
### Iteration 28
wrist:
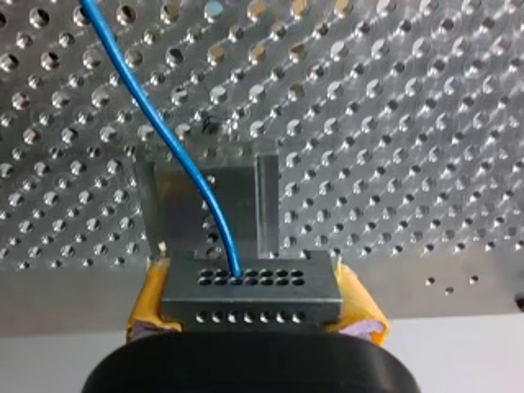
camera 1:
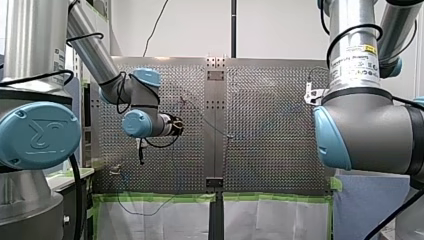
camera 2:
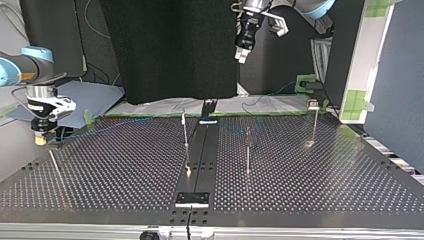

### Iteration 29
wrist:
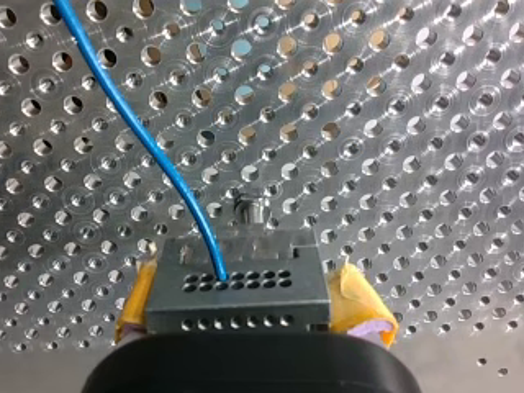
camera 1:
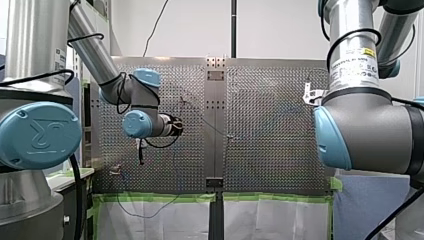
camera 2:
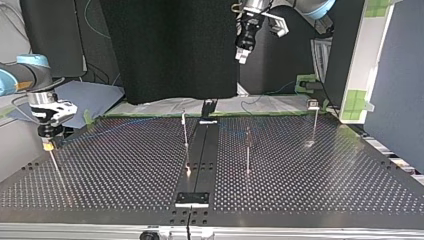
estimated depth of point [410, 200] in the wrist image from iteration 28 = 30.2 cm.
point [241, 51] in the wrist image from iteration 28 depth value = 24.2 cm.
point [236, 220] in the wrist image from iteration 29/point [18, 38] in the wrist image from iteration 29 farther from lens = Point [236, 220] in the wrist image from iteration 29.
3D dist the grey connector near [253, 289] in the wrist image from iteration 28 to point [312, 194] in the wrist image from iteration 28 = 18.5 cm.
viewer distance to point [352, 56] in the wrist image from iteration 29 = 22.3 cm.
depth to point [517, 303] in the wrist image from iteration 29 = 29.4 cm.
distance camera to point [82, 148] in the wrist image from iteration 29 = 24.3 cm.
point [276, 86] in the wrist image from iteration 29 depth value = 22.8 cm.
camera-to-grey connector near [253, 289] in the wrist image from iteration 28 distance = 11.3 cm.
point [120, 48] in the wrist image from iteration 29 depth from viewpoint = 21.8 cm.
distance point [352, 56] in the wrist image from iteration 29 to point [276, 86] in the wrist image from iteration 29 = 3.6 cm.
